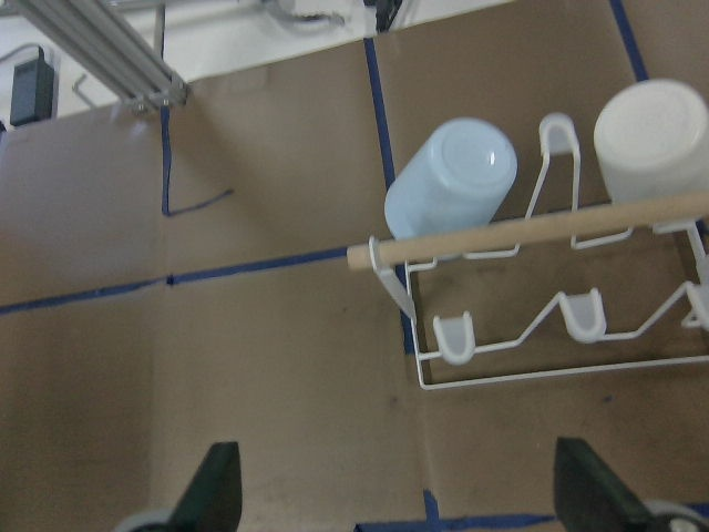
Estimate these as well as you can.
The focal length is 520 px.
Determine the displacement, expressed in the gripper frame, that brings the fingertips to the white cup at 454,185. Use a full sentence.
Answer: To land the fingertips on the white cup at 454,185, translate the gripper 0.045 m right, 0.088 m up and 0.152 m forward.
